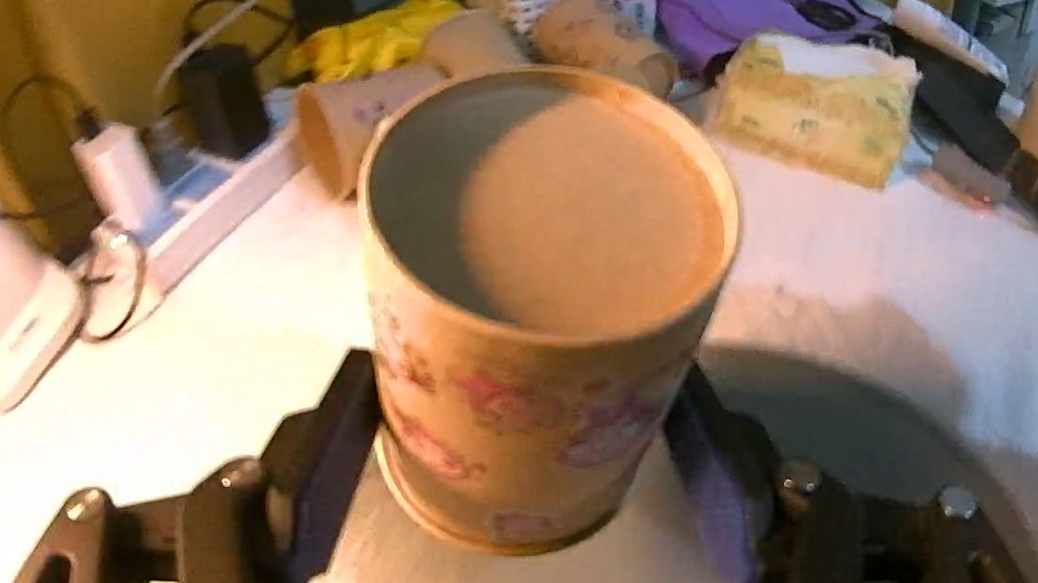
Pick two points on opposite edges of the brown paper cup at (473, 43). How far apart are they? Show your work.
Physical size ≈ 6.2 cm
Opposite edges: (421, 54), (513, 35)
Size in the image = √((513 − 421)² + (54 − 35)²) = 94 px
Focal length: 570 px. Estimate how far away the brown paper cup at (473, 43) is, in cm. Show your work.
Depth = focal length × physical size ÷ size in the image = 570 × 6.2 ÷ 94 = 37.6 cm
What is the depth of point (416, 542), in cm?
17.7
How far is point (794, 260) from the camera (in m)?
0.270
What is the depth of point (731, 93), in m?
0.329
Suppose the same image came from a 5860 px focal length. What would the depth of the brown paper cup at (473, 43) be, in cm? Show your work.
Depth = focal length × physical size ÷ size in the image = 5860 × 6.2 ÷ 94 = 386.5 cm
